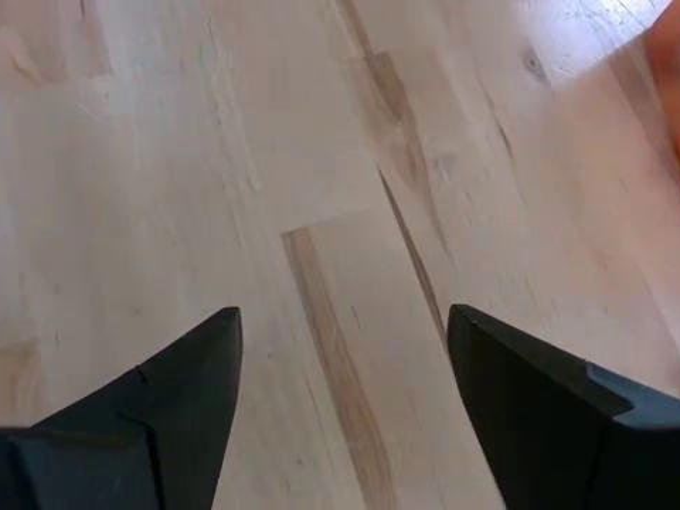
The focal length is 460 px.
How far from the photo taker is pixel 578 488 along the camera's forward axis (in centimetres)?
7.0

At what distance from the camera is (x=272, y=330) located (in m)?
0.156

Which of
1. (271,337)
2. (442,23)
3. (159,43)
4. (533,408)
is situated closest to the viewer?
(533,408)

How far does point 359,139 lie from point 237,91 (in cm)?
5.1

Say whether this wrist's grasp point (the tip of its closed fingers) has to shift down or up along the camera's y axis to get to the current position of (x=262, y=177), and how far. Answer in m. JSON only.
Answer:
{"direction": "up", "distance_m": 0.046}

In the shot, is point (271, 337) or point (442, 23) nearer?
point (271, 337)

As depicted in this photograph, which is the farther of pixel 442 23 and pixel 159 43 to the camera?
pixel 442 23

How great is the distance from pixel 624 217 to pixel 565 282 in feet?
0.131

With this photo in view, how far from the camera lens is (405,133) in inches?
7.26

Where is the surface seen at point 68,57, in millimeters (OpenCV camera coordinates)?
(-105, -77, 170)

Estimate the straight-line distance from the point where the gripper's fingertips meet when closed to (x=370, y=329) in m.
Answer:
0.053

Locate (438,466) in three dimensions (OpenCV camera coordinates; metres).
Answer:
(0.032, 0.070, 0.154)

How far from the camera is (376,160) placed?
0.588 ft

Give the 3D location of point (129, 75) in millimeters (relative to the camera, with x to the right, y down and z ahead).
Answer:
(-82, -69, 172)

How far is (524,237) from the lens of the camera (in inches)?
7.13

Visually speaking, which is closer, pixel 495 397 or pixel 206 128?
pixel 495 397

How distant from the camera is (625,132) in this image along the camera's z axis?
7.94 inches

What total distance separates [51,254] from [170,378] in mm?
110

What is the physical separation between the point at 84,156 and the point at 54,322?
60mm

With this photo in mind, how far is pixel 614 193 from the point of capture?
19.3cm

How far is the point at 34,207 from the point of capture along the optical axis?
153 millimetres

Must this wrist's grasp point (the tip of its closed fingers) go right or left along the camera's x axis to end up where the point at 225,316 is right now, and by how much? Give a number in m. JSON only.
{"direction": "left", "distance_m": 0.029}

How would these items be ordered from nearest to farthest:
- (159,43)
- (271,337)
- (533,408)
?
1. (533,408)
2. (271,337)
3. (159,43)

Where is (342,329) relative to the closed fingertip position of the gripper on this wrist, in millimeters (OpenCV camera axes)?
(-3, 8, 51)

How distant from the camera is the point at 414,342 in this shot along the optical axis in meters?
0.163

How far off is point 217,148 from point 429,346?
0.106 metres

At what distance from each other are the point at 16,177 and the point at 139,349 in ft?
0.251
